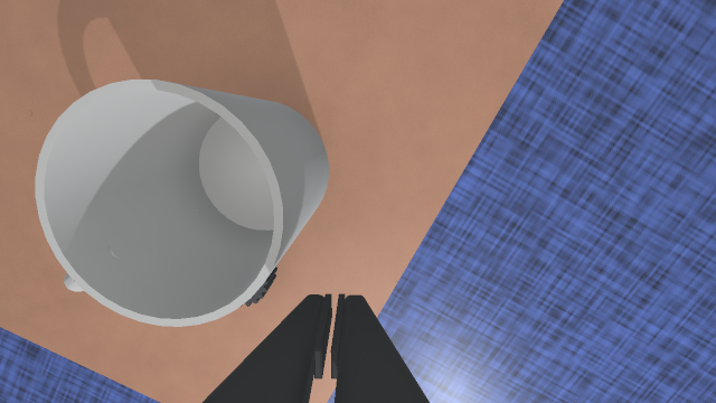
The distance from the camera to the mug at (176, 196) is 0.196 meters.
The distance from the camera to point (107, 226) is 0.146 meters.
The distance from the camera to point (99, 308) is 0.254 meters.
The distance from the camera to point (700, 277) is 0.226 meters.
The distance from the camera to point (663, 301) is 0.231 meters.
